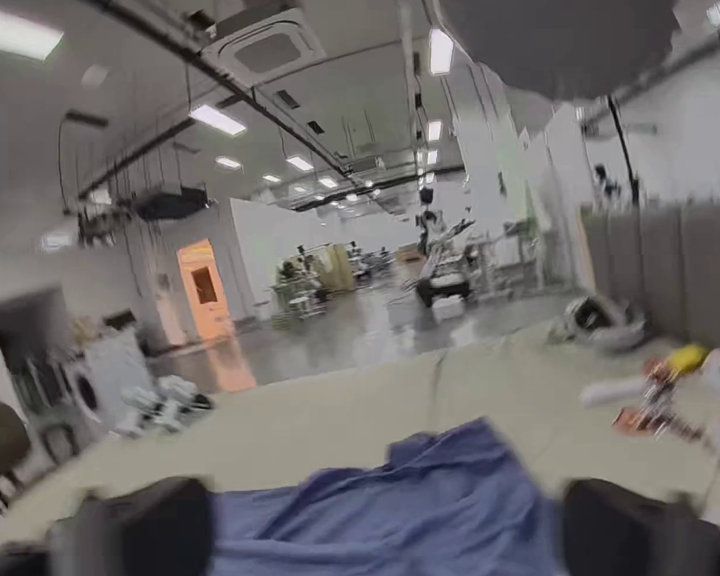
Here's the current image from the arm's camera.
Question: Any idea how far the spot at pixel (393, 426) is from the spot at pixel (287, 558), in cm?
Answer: 37.5 centimeters

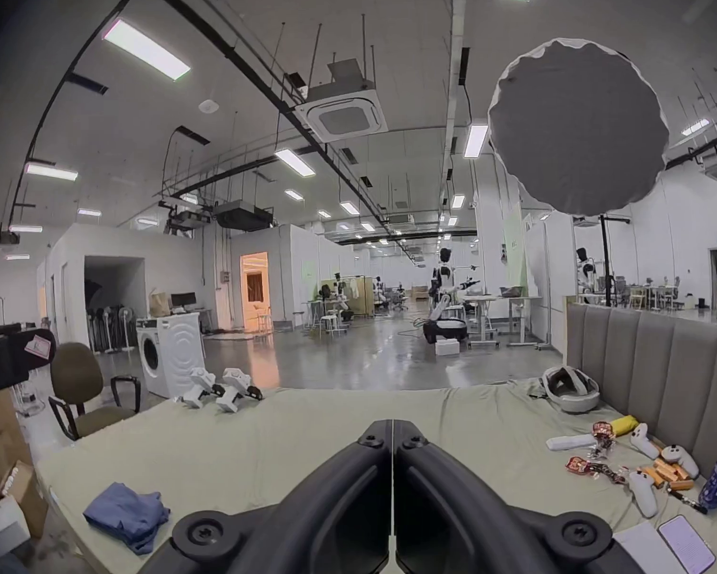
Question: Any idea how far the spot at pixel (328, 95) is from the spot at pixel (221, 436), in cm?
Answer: 356.6 centimeters

